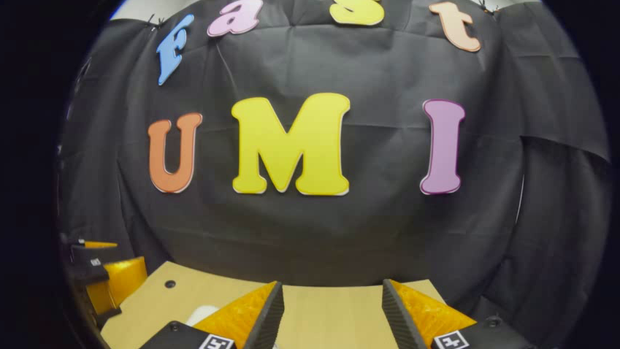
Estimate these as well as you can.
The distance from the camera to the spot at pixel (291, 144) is 693 mm.
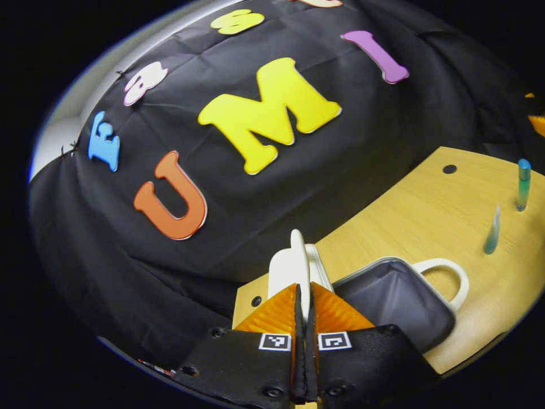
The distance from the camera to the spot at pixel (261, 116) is 437 mm.
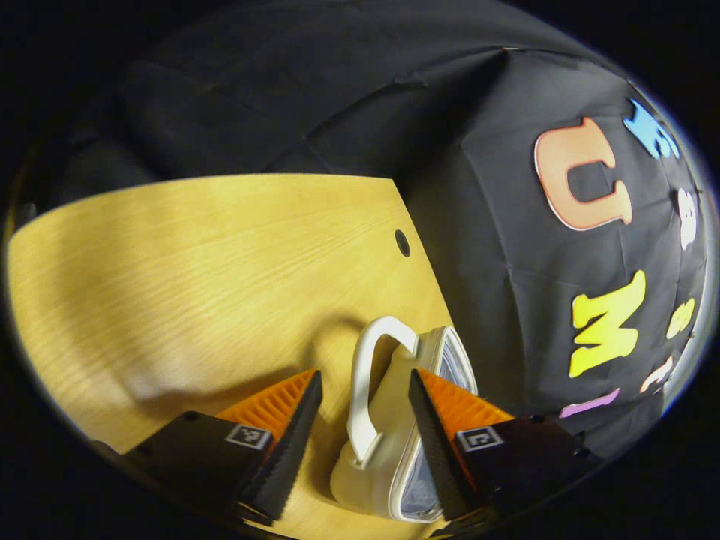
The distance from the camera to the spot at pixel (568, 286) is 398 mm.
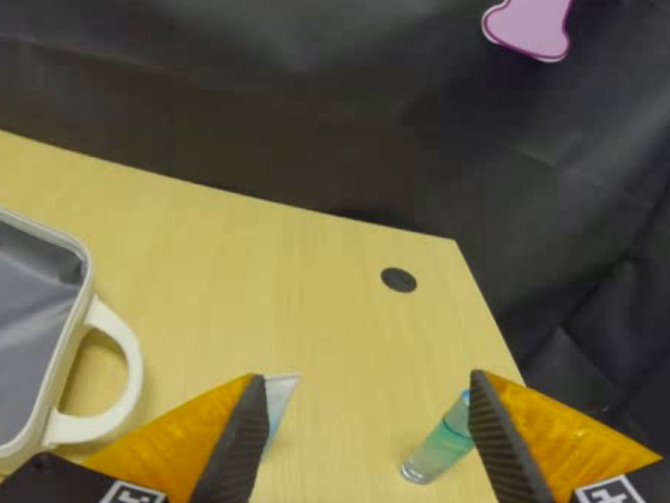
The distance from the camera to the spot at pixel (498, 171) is 800 mm.
